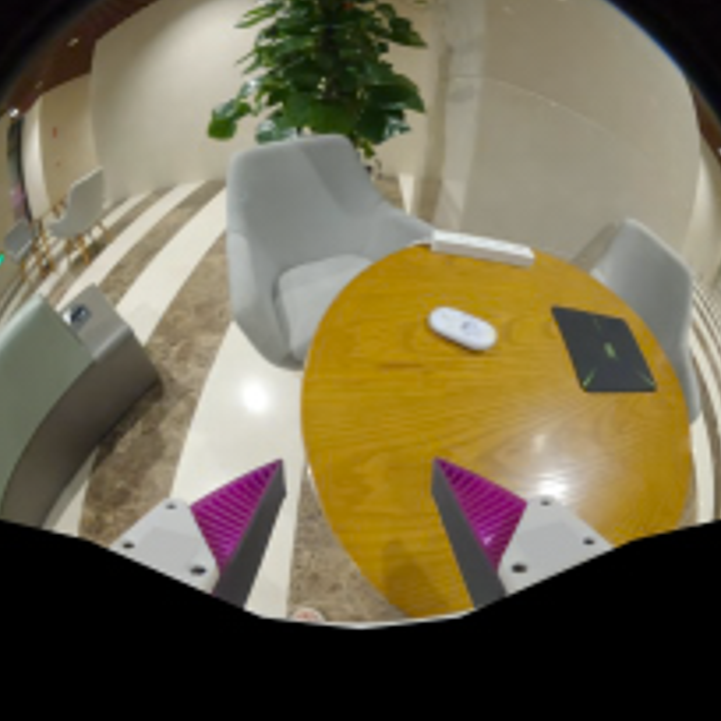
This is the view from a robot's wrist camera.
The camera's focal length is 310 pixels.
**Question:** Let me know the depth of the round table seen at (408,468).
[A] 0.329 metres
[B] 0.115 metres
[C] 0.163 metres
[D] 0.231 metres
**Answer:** [A] 0.329 metres

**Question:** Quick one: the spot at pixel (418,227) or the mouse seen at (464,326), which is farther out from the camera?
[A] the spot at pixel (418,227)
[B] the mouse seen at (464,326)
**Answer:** [A] the spot at pixel (418,227)

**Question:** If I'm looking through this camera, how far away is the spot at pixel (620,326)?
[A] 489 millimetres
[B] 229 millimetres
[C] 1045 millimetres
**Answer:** [A] 489 millimetres

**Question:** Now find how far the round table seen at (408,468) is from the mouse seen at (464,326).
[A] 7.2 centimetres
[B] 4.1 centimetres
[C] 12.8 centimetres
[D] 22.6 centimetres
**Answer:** [D] 22.6 centimetres

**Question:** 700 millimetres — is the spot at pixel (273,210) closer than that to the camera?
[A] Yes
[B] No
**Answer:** [B] No

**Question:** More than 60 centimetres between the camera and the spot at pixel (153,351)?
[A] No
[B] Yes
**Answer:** [B] Yes

